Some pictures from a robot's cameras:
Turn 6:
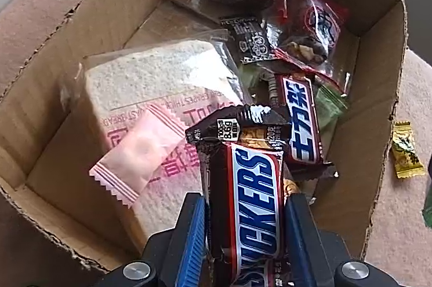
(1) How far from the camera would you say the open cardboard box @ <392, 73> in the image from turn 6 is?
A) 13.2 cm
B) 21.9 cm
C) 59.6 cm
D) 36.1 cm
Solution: B) 21.9 cm
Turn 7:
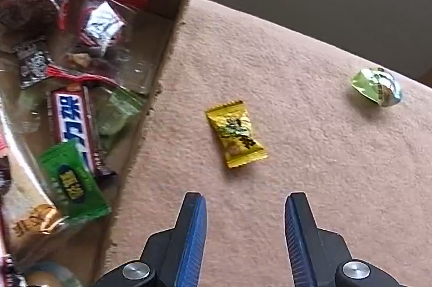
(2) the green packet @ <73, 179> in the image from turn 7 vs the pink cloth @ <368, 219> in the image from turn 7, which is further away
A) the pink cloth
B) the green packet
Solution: A) the pink cloth
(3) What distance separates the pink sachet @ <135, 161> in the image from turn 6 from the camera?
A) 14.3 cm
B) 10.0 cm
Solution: A) 14.3 cm
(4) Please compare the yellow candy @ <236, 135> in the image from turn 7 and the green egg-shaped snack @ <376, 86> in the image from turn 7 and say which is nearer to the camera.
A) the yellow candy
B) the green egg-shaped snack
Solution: A) the yellow candy
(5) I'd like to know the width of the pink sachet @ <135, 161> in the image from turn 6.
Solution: 2.0 cm.
